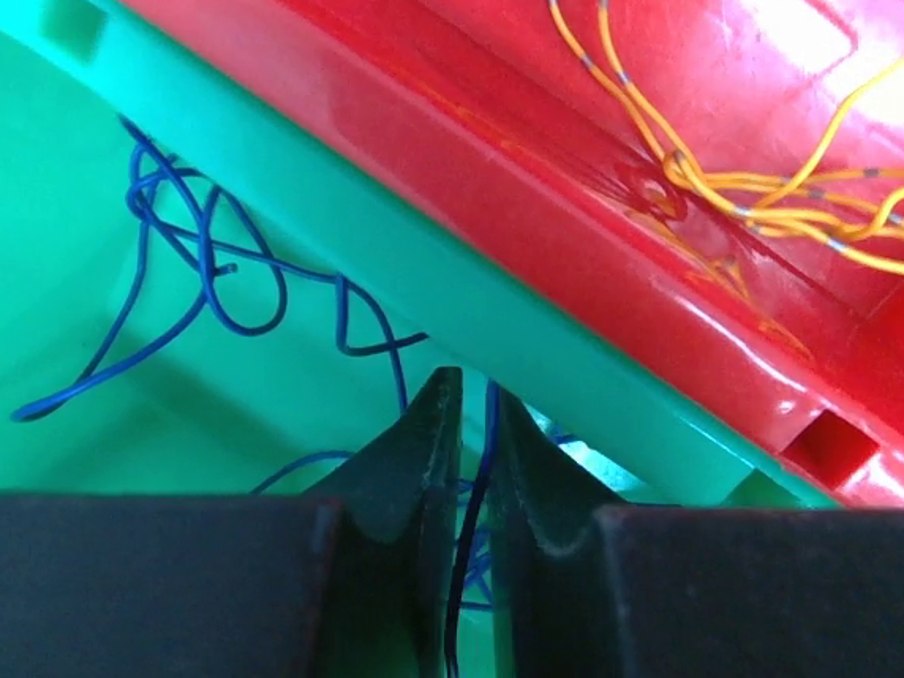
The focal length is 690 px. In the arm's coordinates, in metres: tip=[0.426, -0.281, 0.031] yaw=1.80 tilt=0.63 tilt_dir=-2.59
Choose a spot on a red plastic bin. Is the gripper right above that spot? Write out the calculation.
Red plastic bin: at (726, 297)
Going straight down, the gripper lands at: (478, 379)
Error right in the picture ≈ 0.041 m
Error up in the picture ≈ 0.041 m
Picture right, in the arm's axes = (cos(yaw), sin(yaw)) = (cos(1.80), sin(1.80)) = (-0.227, 0.974)
Picture up, in the arm's axes = (-sin(yaw), cos(yaw)) = (-0.974, -0.227)
Move = error right × picture right + error up × picture up = 0.041 × (-0.227, 0.974) + 0.041 × (-0.974, -0.227) = (-0.049, 0.031) m
Target = tip + move = (0.426, -0.281) + (-0.049, 0.031) = (0.377, -0.250) m
Length of the move = √((-0.049)² + 0.031²) = 0.058 m
Lined up (within 0.02 m)? 0.058 ≥ 0.02, so no
